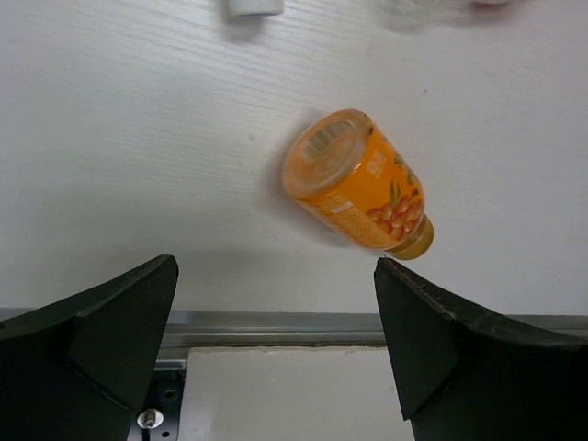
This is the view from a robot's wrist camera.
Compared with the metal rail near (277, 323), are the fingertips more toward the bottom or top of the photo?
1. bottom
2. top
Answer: 2
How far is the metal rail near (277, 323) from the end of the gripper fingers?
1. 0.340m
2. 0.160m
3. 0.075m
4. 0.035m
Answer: 2
